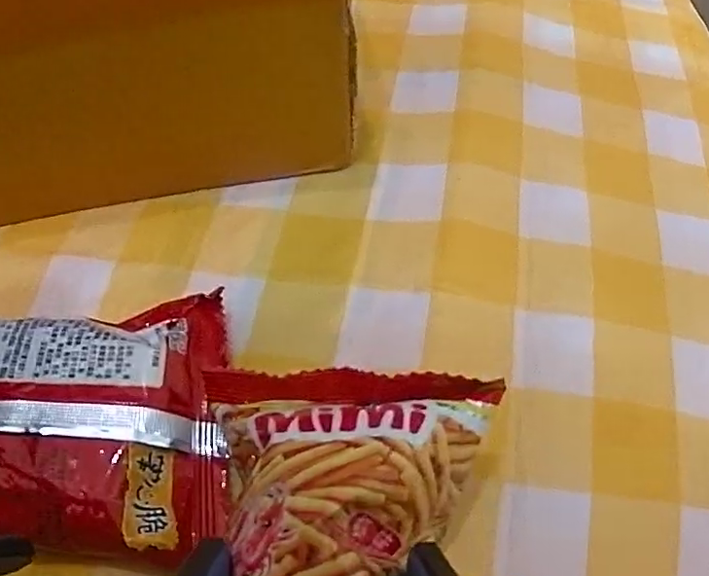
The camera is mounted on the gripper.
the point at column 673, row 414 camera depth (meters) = 0.215
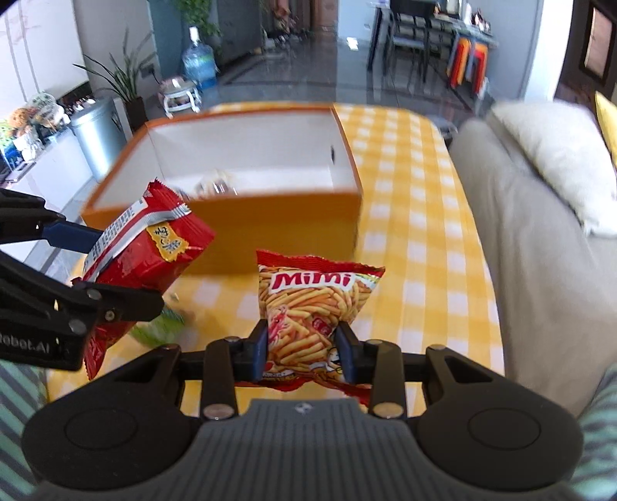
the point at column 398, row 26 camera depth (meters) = 2.021
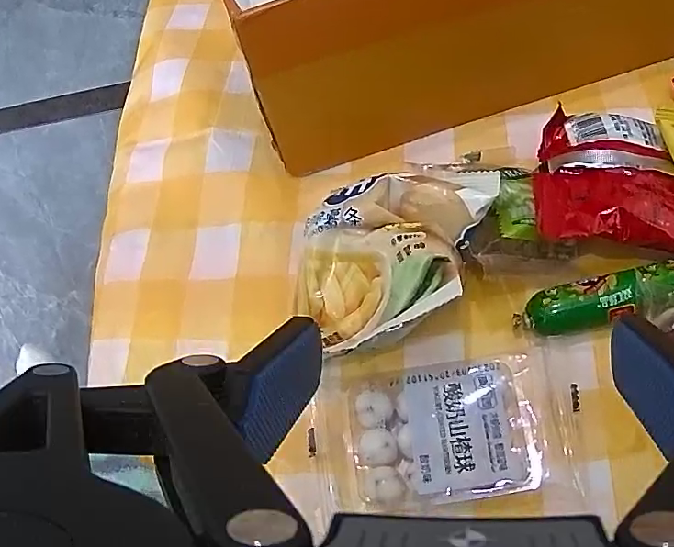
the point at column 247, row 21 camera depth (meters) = 0.271
